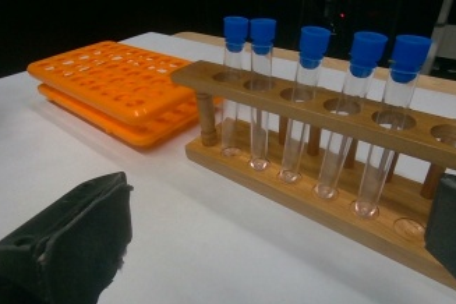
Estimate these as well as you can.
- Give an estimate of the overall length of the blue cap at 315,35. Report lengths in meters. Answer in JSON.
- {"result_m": 0.022}
